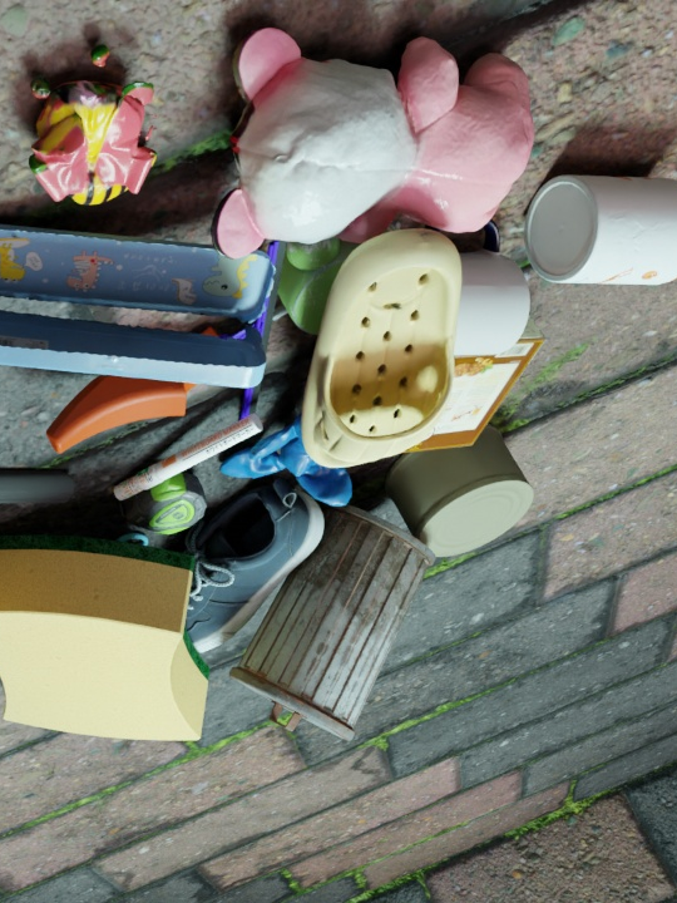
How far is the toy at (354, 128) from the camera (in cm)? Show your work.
Opposite edges: (235, 143), (533, 143)
True size across the view ≈ 18.9 cm
Size in pixels = 533 - 235 = 298 px
Focal length ≈ 1150 px
Distance from the camera = focal length × true size / size in pixels = 1150 × 18.9 / 298 = 72.9 cm
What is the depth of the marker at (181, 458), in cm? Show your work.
Opposite edges: (114, 496), (260, 421)
True size across the view ≈ 13.9 cm
Size in pixels = √((260 - 114)² + (496 - 421)²) = 164 px
Distance from the camera = focal length × true size / size in pixels = 1150 × 13.9 / 164 = 97.5 cm
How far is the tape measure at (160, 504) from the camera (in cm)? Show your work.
Opposite edges: (129, 524), (203, 489)
True size across the view ≈ 7.2 cm
Size in pixels = √((203 - 129)² + (524 - 489)²) = 82 px
Distance from the camera = focal length × true size / size in pixels = 1150 × 7.2 / 82 = 101.0 cm
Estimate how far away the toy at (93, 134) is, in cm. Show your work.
Opposite edges: (88, 79), (88, 206)
True size across the view ≈ 7.5 cm
Size in pixels = 206 - 79 = 127 px
Distance from the camera = focal length × true size / size in pixels = 1150 × 7.5 / 127 = 67.9 cm
